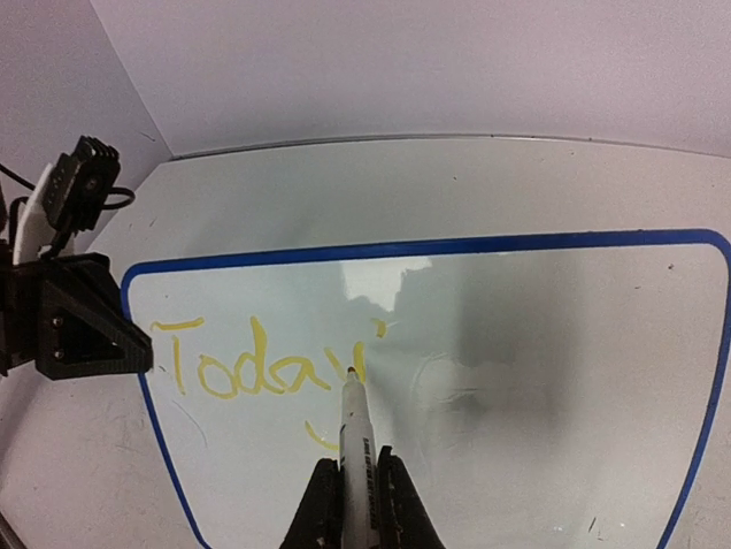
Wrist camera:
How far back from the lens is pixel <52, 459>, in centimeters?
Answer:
About 33.4 cm.
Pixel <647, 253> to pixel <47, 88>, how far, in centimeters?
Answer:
That's roughly 86.4 cm.
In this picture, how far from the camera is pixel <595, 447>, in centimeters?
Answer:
15.3 cm from the camera.
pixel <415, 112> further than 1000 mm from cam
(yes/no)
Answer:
no
